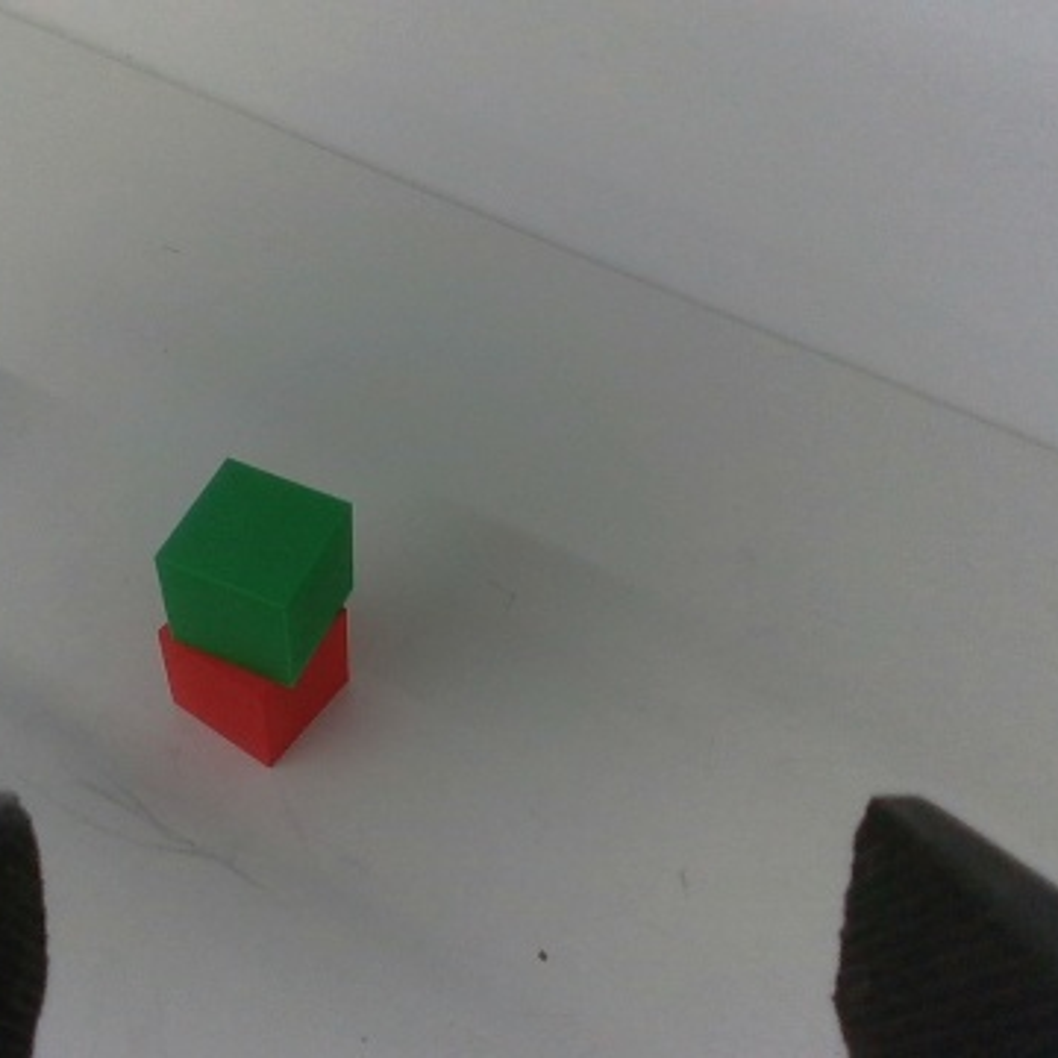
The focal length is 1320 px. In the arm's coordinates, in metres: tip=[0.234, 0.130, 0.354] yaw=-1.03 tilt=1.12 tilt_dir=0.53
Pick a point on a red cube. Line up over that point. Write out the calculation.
Red cube: at (257, 709)
Where the gripper would land: below the image
Offset right in the image ≈ -0.046 m
Offset up in the image ≈ 0.226 m
Image right, in the arm's axes = (cos(yaw), sin(yaw)) = (cos(-1.03), sin(-1.03)) = (0.515, -0.857)
Image up, in the arm's axes = (-sin(yaw), cos(yaw)) = (0.857, 0.515)
Move = offset right × image right + offset up × image up = -0.046 × (0.515, -0.857) + 0.226 × (0.857, 0.515) = (0.170, 0.156) m
Goal = tip + move = (0.234, 0.130) + (0.170, 0.156) = (0.404, 0.286) m
Distance to move = √(0.170² + 0.156²) = 0.231 m
Already lined up (within 0.02 m)? 0.231 ≥ 0.02, so no
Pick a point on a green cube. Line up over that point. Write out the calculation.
Green cube: at (257, 548)
Where the gripper would land: below the image
Offset right in the image ≈ -0.044 m
Offset up in the image ≈ 0.242 m
Image right, in the arm's axes = (cos(yaw), sin(yaw)) = (cos(-1.03), sin(-1.03)) = (0.515, -0.857)
Image up, in the arm's axes = (-sin(yaw), cos(yaw)) = (0.857, 0.515)
Move = offset right × image right + offset up × image up = -0.044 × (0.515, -0.857) + 0.242 × (0.857, 0.515) = (0.185, 0.162) m
Goal = tip + move = (0.234, 0.130) + (0.185, 0.162) = (0.419, 0.292) m
Distance to move = √(0.185² + 0.162²) = 0.246 m
Already lined up (within 0.02 m)? 0.246 ≥ 0.02, so no
